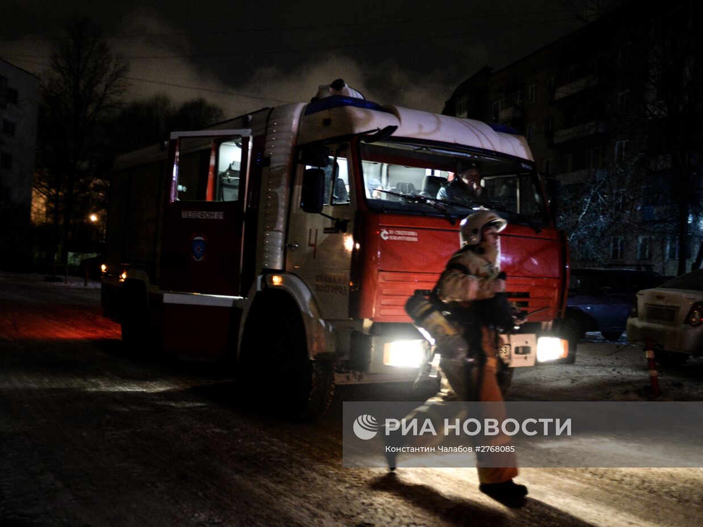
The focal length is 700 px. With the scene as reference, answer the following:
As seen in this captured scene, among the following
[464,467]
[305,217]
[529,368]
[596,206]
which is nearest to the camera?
[464,467]

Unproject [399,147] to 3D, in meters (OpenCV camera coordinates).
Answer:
(0.42, -1.01, 6.08)

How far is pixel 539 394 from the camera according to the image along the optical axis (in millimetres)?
8216

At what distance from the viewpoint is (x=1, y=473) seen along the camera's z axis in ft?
14.7

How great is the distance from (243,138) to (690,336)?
20.0 ft

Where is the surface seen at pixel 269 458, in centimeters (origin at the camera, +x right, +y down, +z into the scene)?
(-60, 142, 506)

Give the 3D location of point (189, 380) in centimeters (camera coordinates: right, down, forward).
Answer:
(-194, 140, 831)

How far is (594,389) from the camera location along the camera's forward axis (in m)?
8.62

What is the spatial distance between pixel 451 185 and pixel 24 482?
4098 millimetres

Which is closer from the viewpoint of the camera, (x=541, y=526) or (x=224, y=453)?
(x=541, y=526)

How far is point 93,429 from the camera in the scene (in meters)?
5.74

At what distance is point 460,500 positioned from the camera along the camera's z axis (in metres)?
4.25

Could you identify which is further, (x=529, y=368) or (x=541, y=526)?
(x=529, y=368)

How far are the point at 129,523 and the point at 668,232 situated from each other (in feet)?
76.6

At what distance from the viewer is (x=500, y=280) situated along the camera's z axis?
4.47m

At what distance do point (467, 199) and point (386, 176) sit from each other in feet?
2.65

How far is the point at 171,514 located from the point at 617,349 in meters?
10.2

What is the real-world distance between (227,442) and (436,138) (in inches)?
125

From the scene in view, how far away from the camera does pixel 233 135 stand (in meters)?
7.24

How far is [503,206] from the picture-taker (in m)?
6.38

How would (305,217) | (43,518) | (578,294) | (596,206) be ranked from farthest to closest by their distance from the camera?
(596,206) > (578,294) > (305,217) > (43,518)

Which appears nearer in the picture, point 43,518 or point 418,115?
point 43,518

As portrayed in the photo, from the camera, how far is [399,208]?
5.67 meters
